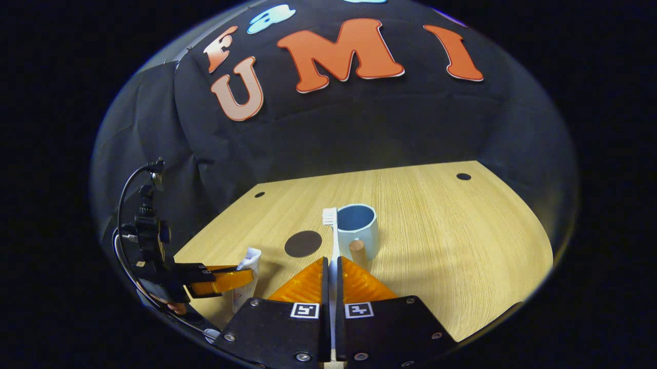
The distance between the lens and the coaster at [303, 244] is 344 mm.
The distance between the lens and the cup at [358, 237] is 221 mm.
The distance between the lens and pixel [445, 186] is 402 mm.
